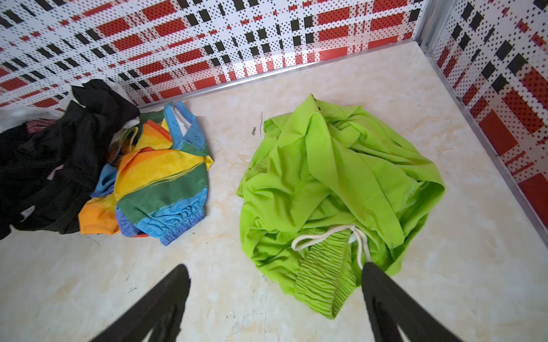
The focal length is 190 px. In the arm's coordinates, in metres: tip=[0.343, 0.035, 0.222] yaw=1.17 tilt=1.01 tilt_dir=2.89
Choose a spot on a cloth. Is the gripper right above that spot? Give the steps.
Cloth: at (335, 171)
Spot straight below the gripper: (305, 282)
Gap right in the image ≈ 0.049 m
Gap up in the image ≈ 0.110 m
Image right, in the arm's axes = (cos(yaw), sin(yaw)) = (cos(1.17), sin(1.17)) = (0.390, 0.921)
Image up, in the arm's axes = (-sin(yaw), cos(yaw)) = (-0.921, 0.390)
Move = gap right · image right + gap up · image up = 0.049 · (0.390, 0.921) + 0.110 · (-0.921, 0.390) = (-0.082, 0.088) m
Target = tip + move = (0.343, 0.035) + (-0.082, 0.088) = (0.261, 0.123) m
Length of the move = √((-0.082)² + 0.088²) = 0.120 m
Lined up (within 0.02 m)? 0.120 ≥ 0.02, so no
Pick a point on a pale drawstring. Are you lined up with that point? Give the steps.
Pale drawstring: at (358, 235)
Spot straight below the gripper: (305, 282)
Gap right in the image ≈ 0.067 m
Gap up in the image ≈ 0.045 m
Image right, in the arm's axes = (cos(yaw), sin(yaw)) = (cos(1.17), sin(1.17)) = (0.390, 0.921)
Image up, in the arm's axes = (-sin(yaw), cos(yaw)) = (-0.921, 0.390)
Move = gap right · image right + gap up · image up = 0.067 · (0.390, 0.921) + 0.045 · (-0.921, 0.390) = (-0.015, 0.079) m
Target = tip + move = (0.343, 0.035) + (-0.015, 0.079) = (0.328, 0.114) m
Length of the move = √((-0.015)² + 0.079²) = 0.080 m
Lined up (within 0.02 m)? 0.080 ≥ 0.02, so no
